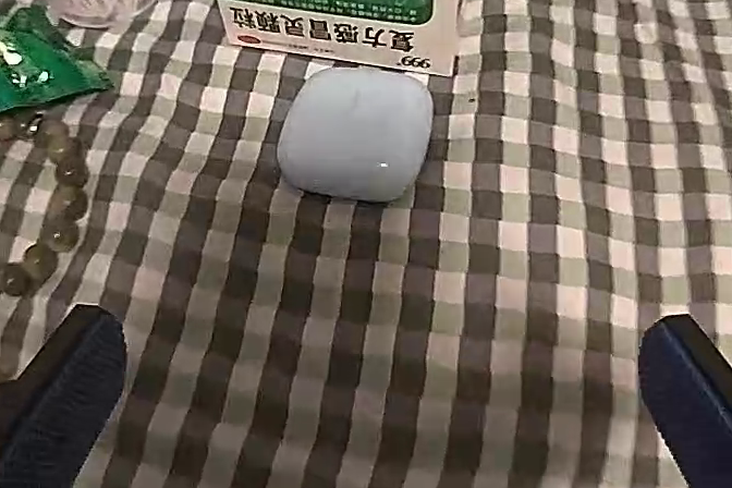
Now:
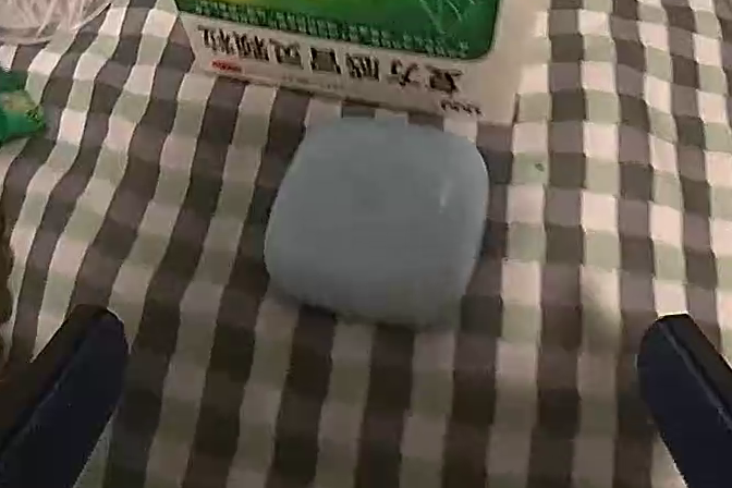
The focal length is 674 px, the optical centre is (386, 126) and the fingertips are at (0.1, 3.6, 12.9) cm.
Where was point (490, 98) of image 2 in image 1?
[435, 54]
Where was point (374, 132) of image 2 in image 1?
[354, 79]
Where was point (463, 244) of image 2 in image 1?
[415, 149]
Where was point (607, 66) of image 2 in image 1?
[524, 35]
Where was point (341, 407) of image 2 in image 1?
[330, 259]
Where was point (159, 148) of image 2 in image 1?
[199, 96]
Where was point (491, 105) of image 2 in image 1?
[437, 60]
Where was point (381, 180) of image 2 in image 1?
[358, 104]
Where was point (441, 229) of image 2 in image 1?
[399, 133]
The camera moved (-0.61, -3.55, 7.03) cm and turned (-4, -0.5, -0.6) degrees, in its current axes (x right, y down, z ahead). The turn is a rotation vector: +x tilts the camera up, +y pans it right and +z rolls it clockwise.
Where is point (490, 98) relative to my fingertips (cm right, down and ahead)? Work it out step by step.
In image 1: (435, 54)
Lens distortion: small
Corrected for the turn = (435, 54) rotated by (4, 0.5, 0.6) degrees = (442, 6)
Parallax in y = 6 − 98 = -92 px
Pixels from centre = 6 − 126 = -120 px
Depth = (focal length × move down − pixels from centre × move ahead) / parallax = (674 × (-3.55) − (-120) × 7.03) / (-92) = (-2392.7 − (-843.6)) / (-92) = -1549.1 / (-92) = 16.8 cm
Right of the camera = (x − centre x) × depth / focal length = (490 − 386) × 16.8 / 674 = 2.6 cm
Down from the camera = (y − centre y) × depth / focal length = (98 − 126) × 16.8 / 674 = -0.7 cm
From the fingertips = (right, down, depth) − fingertips = (2.6, -0.7, 16.8) − (0.1, 3.6, 12.9) = (2.5, -4.3, 3.9) cm
Between the fingers? no
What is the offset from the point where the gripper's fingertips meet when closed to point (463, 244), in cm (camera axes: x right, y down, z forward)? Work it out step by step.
In image 1: (415, 149)
Lens distortion: small
Corrected for the turn = (415, 149) rotated by (4, 0.5, 0.6) degrees = (421, 102)
Parallax in y = 102 − 244 = -142 px
Pixels from centre = 102 − 126 = -24 px
Depth = (focal length × move down − pixels from centre × move ahead) / parallax = (674 × (-3.55) − (-24) × 7.03) / (-142) = (-2392.7 − (-168.72)) / (-142) = -2223.98 / (-142) = 15.7 cm
Right of the camera = (x − centre x) × depth / focal length = (463 − 386) × 15.7 / 674 = 1.8 cm
Down from the camera = (y − centre y) × depth / focal length = (244 − 126) × 15.7 / 674 = 2.7 cm
From the fingertips = (right, down, depth) − fingertips = (1.8, 2.7, 15.7) − (0.1, 3.6, 12.9) = (1.7, -0.9, 2.8) cm
Between the fingers? no
